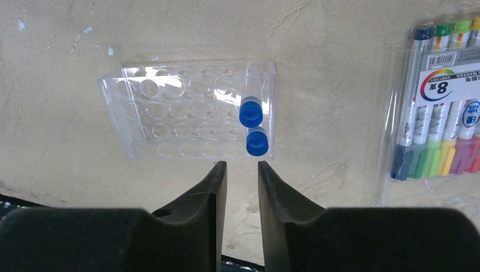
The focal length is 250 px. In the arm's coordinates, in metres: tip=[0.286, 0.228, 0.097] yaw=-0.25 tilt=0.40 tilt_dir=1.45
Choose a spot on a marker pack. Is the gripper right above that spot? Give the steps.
Marker pack: at (436, 114)
Spot straight below the gripper: (247, 111)
Error right in the image ≈ 0.157 m
Error up in the image ≈ 0.007 m
Image right, in the arm's axes = (cos(yaw), sin(yaw)) = (cos(-0.25), sin(-0.25)) = (0.969, -0.247)
Image up, in the arm's axes = (-sin(yaw), cos(yaw)) = (0.247, 0.969)
Move = error right × image right + error up × image up = 0.157 × (0.969, -0.247) + 0.007 × (0.247, 0.969) = (0.154, -0.032) m
Goal = tip + move = (0.286, 0.228) + (0.154, -0.032) = (0.440, 0.196) m
Length of the move = √(0.154² + (-0.032)²) = 0.157 m
Lined up (within 0.02 m)? 0.157 ≥ 0.02, so no
